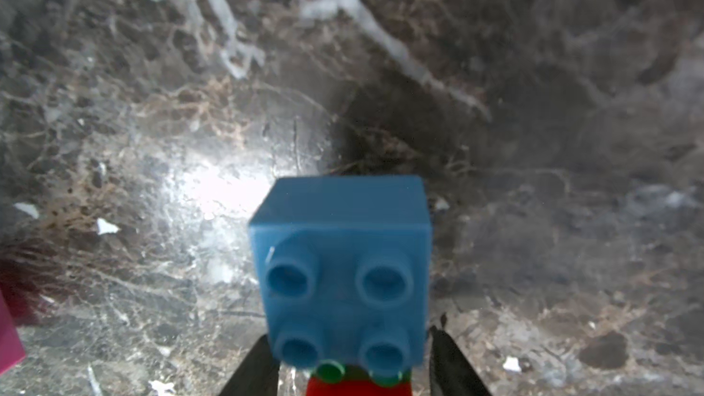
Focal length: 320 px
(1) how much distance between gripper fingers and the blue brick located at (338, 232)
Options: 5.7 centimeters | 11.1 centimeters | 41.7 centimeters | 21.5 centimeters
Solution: 5.7 centimeters
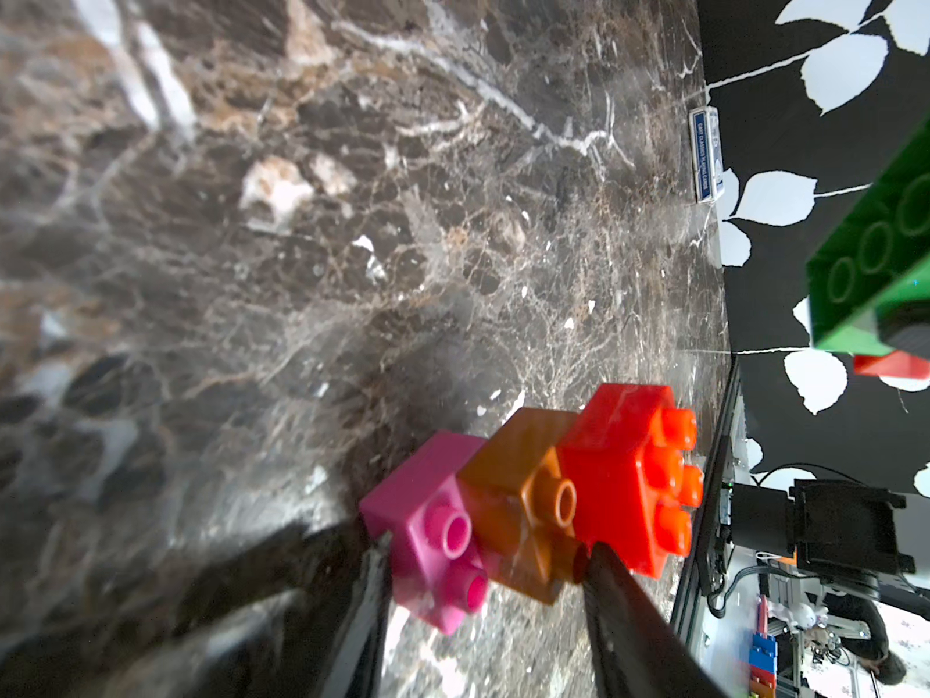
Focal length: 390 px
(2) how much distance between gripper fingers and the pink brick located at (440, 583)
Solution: 1.1 centimeters
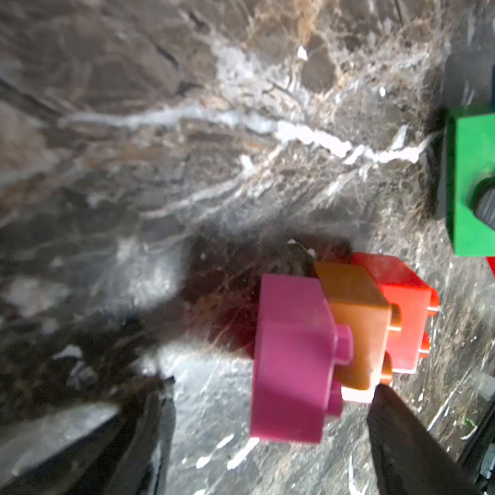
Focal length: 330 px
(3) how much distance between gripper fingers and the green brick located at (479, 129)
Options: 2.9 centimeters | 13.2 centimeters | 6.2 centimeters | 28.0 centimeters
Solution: 13.2 centimeters
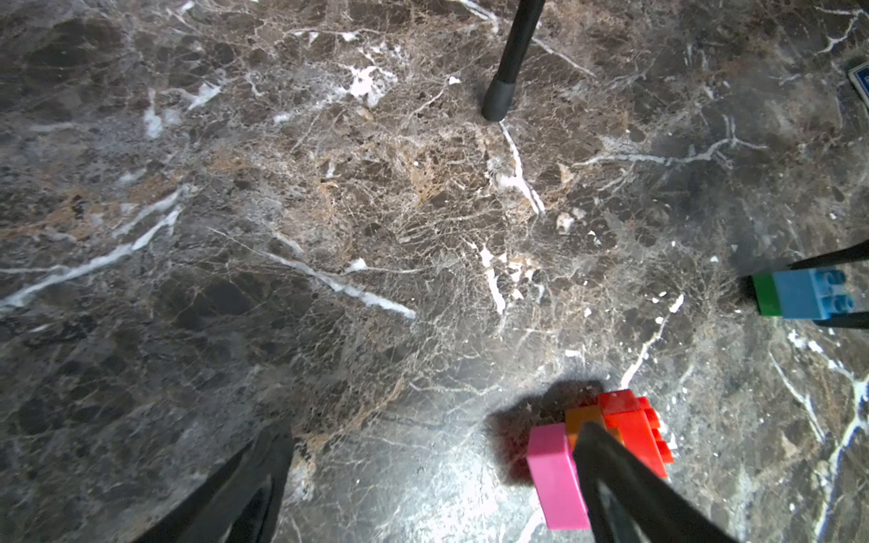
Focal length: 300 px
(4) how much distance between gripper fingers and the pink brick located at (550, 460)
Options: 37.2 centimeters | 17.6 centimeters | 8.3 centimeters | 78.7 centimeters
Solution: 8.3 centimeters
